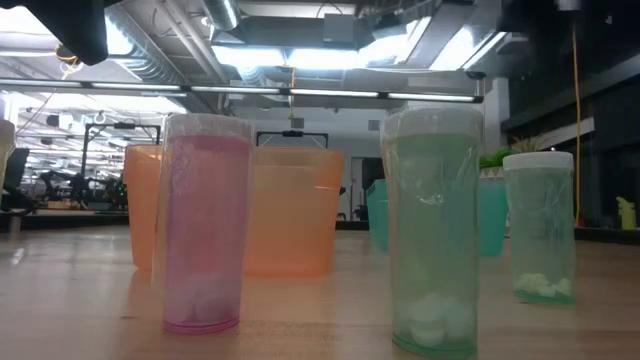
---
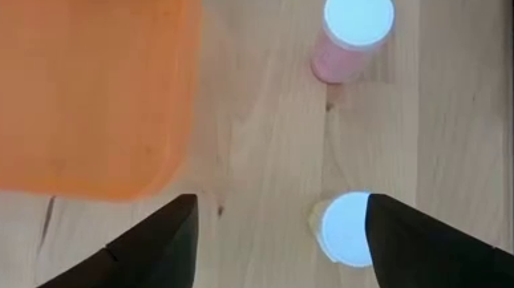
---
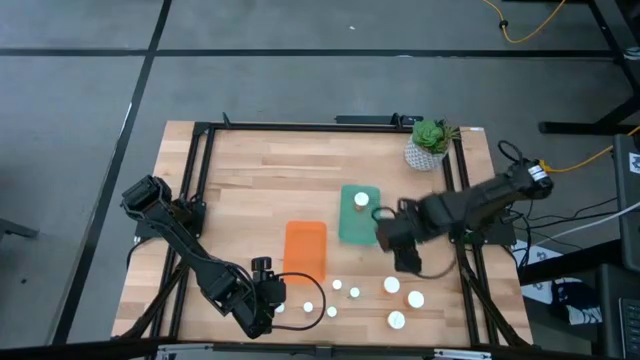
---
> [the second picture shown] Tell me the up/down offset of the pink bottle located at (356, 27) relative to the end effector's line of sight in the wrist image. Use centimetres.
up 4.1 centimeters
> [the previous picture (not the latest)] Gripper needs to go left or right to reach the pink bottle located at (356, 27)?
right
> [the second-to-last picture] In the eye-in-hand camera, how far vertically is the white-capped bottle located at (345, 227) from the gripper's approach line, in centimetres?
down 2.5 centimeters
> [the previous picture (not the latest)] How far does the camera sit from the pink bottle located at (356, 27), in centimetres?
16.4 centimeters
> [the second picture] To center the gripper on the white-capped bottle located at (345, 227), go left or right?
right
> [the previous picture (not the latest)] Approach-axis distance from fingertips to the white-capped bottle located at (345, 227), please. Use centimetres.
3.7 centimeters
